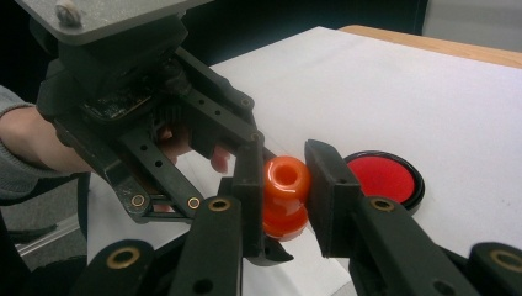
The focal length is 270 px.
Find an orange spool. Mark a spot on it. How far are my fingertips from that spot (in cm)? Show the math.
Where the fingertips would meet: at (281, 168), depth: about 11.2 cm
Orange spool: at (287, 174), depth: about 9.5 cm
Forward = object depth - fingertip depth = 9.5 - 11.2 = -1.7 cm
Right of the fingertips: about 0.1 cm
Down from the fingertips: about 0.1 cm
Total distance = sqrt(forward^2 + right^2 + down^2) = sqrt((-1.7)^2 + 0.1^2 + 0.1^2) = 1.7 cm
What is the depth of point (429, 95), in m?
0.308
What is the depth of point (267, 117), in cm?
33.7
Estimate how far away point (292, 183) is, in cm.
9.2
